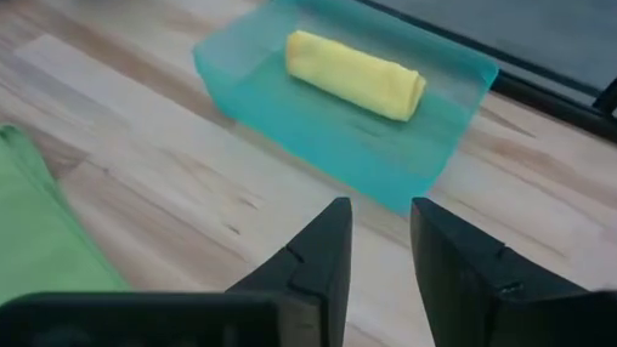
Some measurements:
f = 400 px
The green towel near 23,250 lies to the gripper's left.
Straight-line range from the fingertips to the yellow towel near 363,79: 32 cm.
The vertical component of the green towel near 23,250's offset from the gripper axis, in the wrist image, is 13 cm down.
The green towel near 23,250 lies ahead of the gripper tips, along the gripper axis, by 15 cm.
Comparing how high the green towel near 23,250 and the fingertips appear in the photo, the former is lower.
